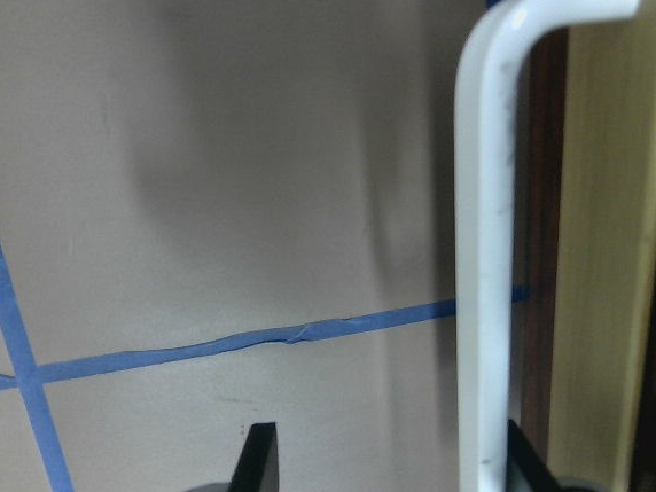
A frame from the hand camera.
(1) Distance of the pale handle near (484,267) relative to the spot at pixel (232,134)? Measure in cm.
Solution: 15.9 cm
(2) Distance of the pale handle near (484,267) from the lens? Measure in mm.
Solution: 118 mm
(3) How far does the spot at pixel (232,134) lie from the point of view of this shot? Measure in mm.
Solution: 244 mm
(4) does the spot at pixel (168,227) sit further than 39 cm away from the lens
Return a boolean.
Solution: False
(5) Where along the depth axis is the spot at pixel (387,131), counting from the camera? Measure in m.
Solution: 0.258 m
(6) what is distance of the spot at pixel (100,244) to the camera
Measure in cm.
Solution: 24.6 cm
